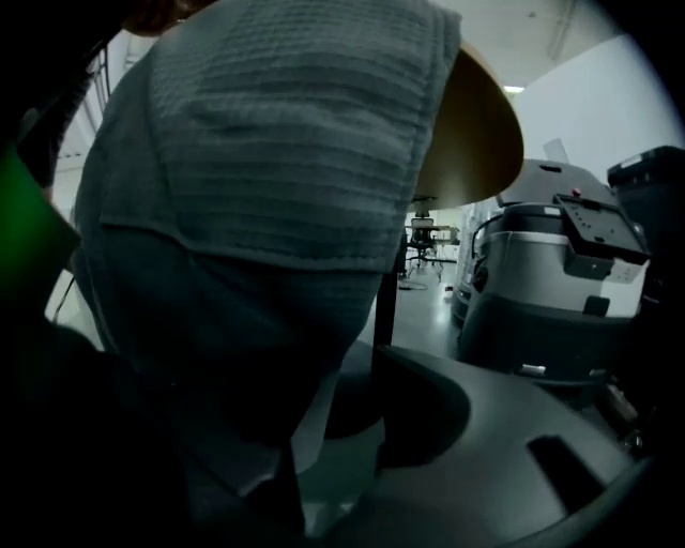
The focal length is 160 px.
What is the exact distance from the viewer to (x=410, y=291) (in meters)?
1.67

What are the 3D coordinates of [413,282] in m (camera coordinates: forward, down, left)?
(2.039, 0.190, -0.904)

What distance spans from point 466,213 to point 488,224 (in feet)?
2.37

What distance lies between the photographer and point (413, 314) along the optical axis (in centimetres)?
116.4

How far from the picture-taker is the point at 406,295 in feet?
5.06

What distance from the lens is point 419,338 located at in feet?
2.80

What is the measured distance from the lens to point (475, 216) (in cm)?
86.4

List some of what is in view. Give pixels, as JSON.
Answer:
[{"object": "grey machine", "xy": [546, 290]}]

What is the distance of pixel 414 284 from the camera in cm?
192.5

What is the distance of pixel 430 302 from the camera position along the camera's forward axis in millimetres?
1366

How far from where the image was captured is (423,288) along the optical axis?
1748 millimetres

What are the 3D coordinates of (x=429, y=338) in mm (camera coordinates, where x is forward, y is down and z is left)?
(839, 417, -494)
